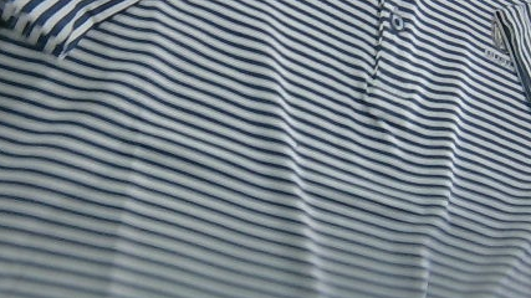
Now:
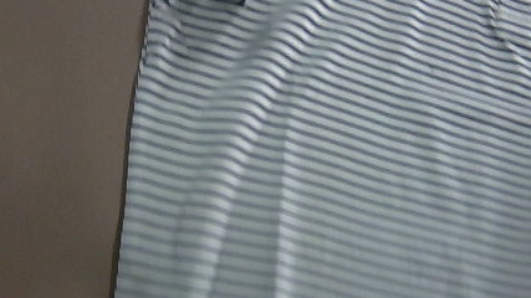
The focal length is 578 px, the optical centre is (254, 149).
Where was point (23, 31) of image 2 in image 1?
out of view
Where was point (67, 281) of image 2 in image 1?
out of view
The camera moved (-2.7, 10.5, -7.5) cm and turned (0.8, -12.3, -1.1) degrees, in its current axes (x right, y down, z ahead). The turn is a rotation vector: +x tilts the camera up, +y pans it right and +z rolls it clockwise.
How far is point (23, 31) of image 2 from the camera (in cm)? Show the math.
Match in image 1: out of view, so can't triangulate
Depth ≈ 29.0 cm
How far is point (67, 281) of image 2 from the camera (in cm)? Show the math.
Match in image 1: out of view, so can't triangulate
Depth ≈ 26.9 cm
